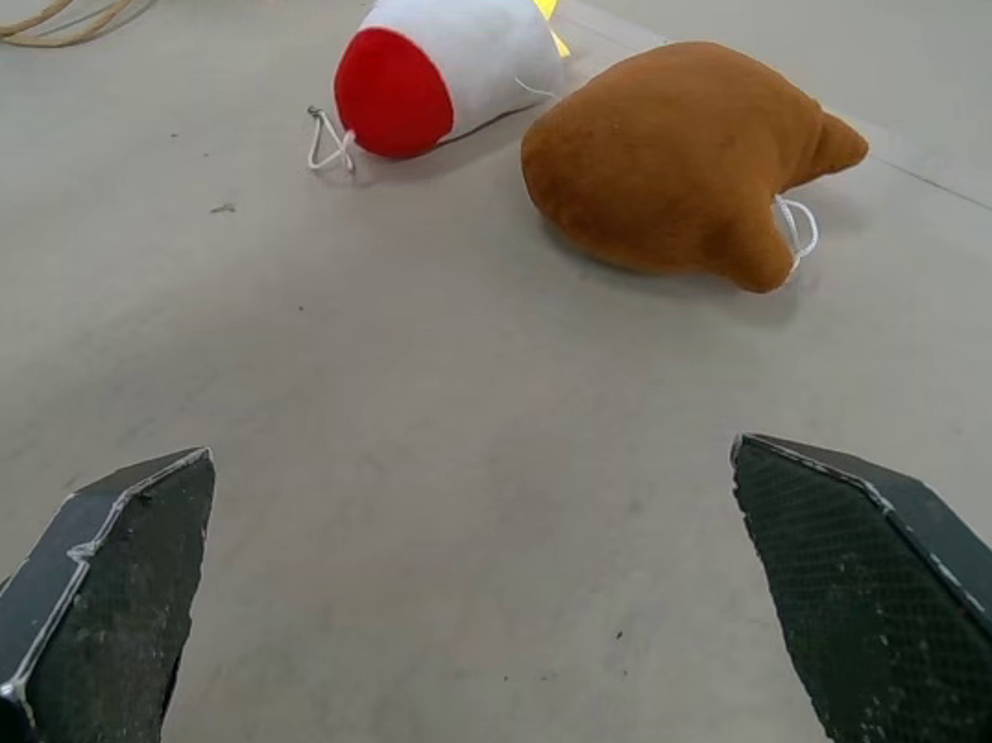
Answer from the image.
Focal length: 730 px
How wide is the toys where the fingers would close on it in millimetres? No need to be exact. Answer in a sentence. The real width of the toys is roughly 95 mm.
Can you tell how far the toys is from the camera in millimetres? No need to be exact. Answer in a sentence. The toys lies at roughly 209 mm from the camera.
